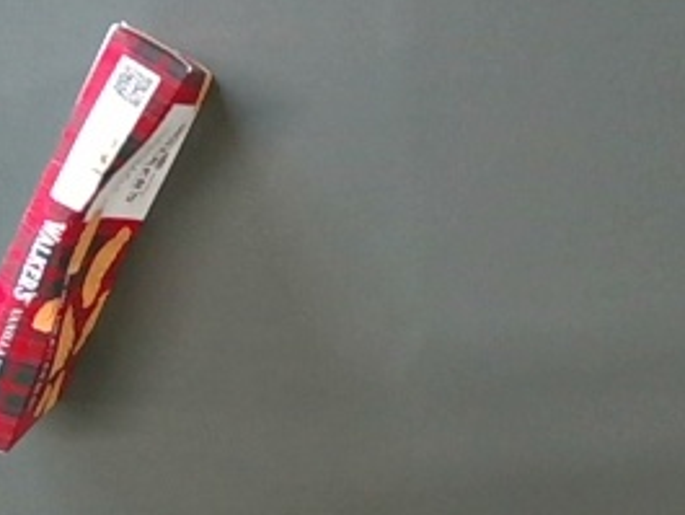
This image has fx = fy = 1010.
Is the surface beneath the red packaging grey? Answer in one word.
Yes

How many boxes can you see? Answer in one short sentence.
There is one box.

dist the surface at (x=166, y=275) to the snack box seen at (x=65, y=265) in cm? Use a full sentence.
In the real scene, the surface at (x=166, y=275) and the snack box seen at (x=65, y=265) are separated by 10.8 centimeters, point to point.

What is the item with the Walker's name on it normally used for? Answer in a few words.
Holding cookies or biscuits to eat.

